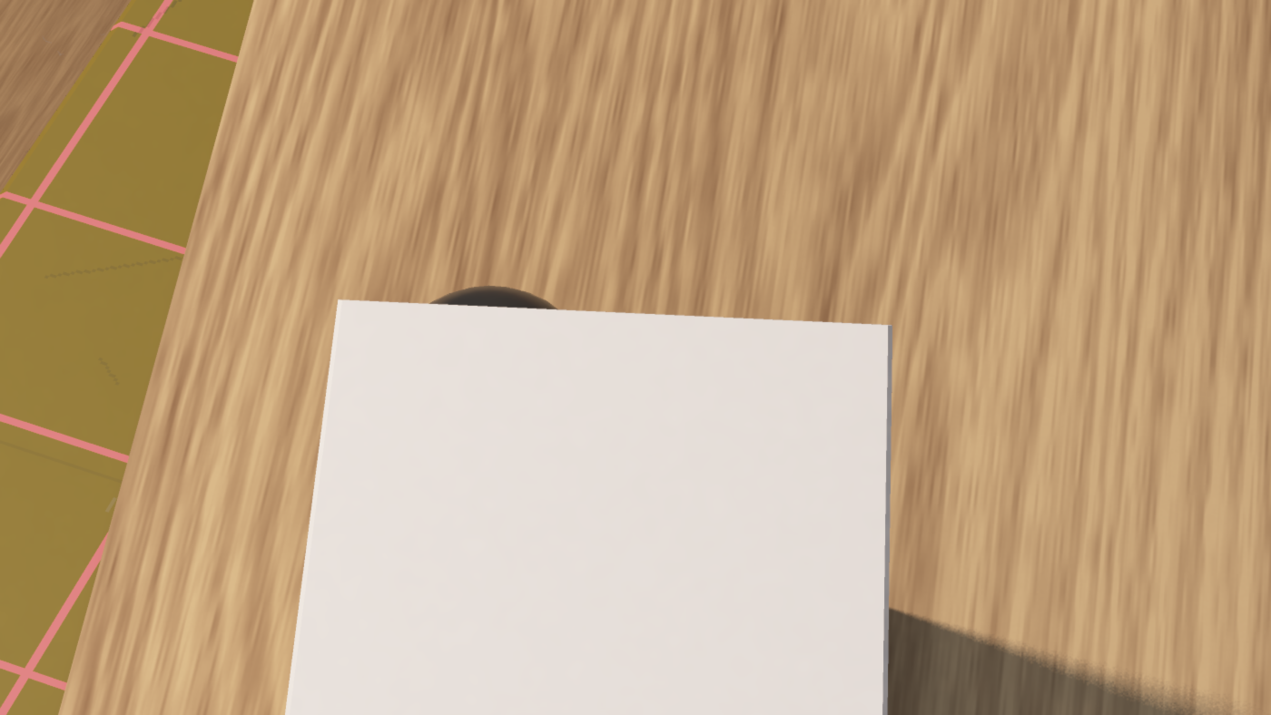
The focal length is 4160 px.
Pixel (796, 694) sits 643 mm from the camera.
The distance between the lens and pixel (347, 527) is 663 mm.
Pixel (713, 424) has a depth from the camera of 678 mm.
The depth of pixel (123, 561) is 755 mm.
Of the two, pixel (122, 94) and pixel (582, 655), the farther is pixel (122, 94).
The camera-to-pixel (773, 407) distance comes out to 680 mm.
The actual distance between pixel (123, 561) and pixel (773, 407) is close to 141 mm.
